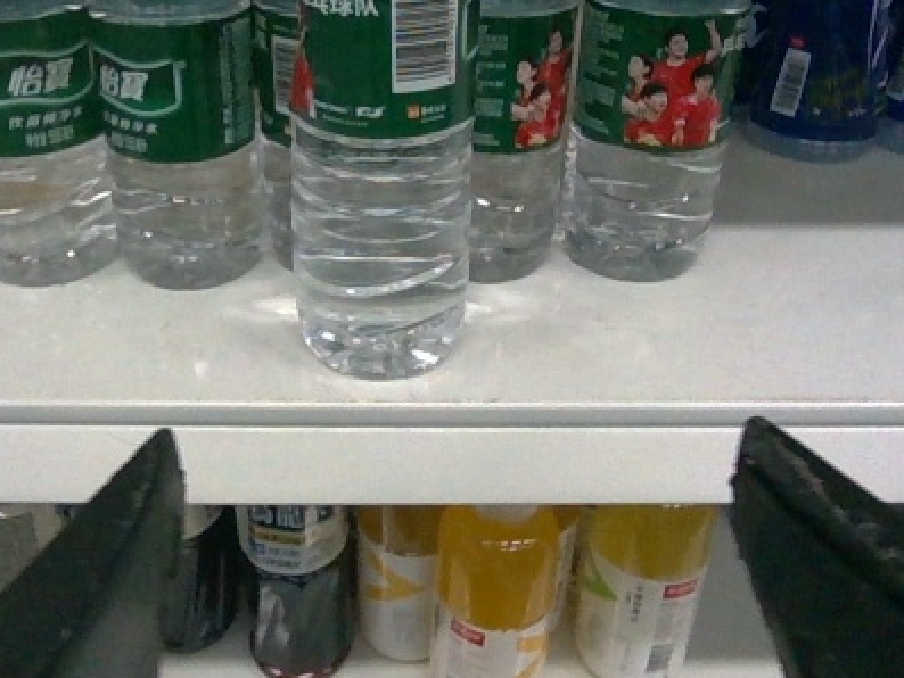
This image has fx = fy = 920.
Q: Is the white shelf board at 877,303 still farther away than 10 centimeters along the line the tool tip is pointing?
A: Yes.
